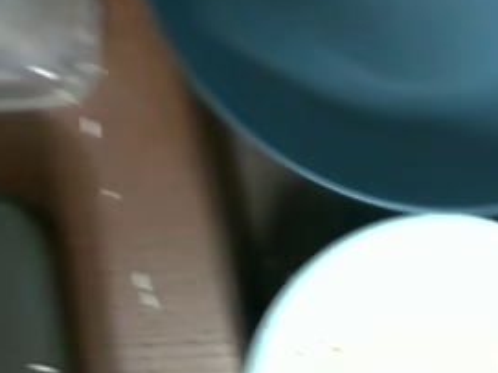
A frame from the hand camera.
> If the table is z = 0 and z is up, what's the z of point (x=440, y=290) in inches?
0.6 in.
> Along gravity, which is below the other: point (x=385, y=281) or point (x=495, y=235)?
Point (x=385, y=281).
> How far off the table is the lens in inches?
8.9 in.
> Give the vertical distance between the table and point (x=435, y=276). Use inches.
0.7 in.
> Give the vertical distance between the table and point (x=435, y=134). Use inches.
0.6 in.
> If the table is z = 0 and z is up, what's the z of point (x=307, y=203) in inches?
0.0 in.
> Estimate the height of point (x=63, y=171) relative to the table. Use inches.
0.0 in.
